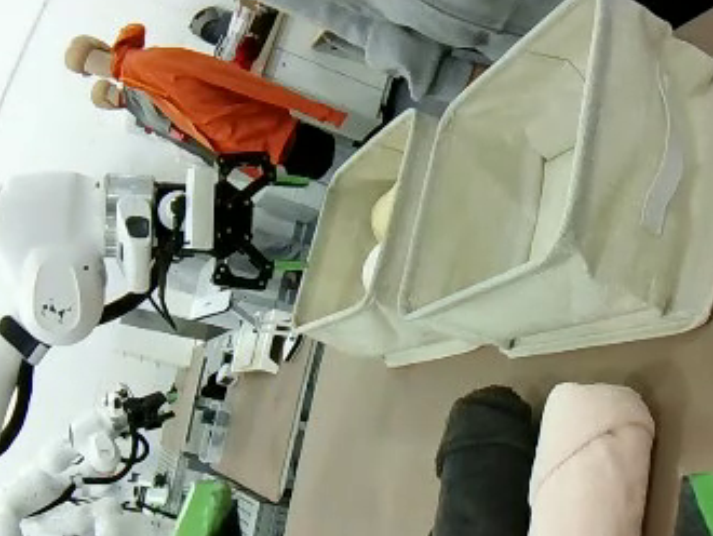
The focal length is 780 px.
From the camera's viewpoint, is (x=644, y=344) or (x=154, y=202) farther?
(x=154, y=202)

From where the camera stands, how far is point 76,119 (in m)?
4.93

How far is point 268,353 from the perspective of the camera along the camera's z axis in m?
2.42

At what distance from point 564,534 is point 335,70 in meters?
4.37

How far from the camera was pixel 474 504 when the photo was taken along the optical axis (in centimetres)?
57.9

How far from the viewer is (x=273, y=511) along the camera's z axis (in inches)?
81.89

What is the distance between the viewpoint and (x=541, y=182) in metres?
0.75

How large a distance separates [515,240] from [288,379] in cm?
157.3

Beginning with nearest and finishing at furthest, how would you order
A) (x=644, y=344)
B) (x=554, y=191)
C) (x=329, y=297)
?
1. (x=644, y=344)
2. (x=554, y=191)
3. (x=329, y=297)

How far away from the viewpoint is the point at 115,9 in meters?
5.21

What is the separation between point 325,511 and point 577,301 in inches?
27.00

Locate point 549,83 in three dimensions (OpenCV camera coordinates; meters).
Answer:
(0.163, -0.160, 0.646)

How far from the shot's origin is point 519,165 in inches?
29.83

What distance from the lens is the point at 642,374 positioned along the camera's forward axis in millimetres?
532

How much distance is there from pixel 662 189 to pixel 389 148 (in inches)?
17.73

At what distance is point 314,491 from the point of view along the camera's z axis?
1146 millimetres

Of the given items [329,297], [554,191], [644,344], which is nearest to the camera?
[644,344]

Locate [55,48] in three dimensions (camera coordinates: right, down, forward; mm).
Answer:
(-2076, -1471, 4944)

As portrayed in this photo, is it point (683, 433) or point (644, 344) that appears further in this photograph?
point (644, 344)

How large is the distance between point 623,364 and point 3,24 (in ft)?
17.27

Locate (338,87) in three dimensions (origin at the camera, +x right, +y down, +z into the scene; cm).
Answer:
(-12.5, -107.4, 461.2)

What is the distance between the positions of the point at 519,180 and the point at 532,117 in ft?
0.24

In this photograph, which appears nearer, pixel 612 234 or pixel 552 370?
pixel 612 234
